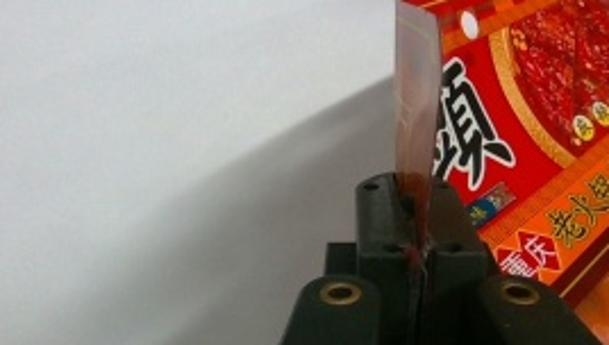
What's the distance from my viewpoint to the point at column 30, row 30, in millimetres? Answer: The depth is 214 mm.
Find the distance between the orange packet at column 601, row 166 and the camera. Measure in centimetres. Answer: Roughly 13.3 cm.
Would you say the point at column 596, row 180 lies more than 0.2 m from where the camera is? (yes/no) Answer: no
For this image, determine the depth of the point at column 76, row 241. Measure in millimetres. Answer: Depth: 161 mm.
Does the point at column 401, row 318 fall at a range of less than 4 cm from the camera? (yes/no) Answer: no
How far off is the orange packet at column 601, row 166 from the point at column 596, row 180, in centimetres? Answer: 0.7 cm or so.
